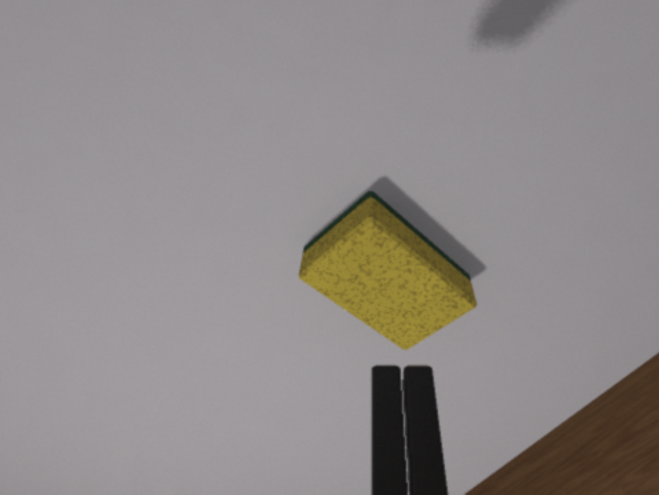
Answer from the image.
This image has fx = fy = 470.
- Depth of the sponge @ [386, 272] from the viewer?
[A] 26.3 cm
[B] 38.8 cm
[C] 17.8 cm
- [A] 26.3 cm
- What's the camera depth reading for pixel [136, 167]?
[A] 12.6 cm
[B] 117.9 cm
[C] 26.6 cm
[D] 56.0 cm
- [C] 26.6 cm
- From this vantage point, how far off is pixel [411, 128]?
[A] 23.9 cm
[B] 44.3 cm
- [A] 23.9 cm
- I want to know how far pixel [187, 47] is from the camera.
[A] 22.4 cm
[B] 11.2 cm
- [A] 22.4 cm
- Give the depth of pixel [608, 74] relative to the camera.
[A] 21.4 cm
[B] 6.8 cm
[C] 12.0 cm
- [A] 21.4 cm
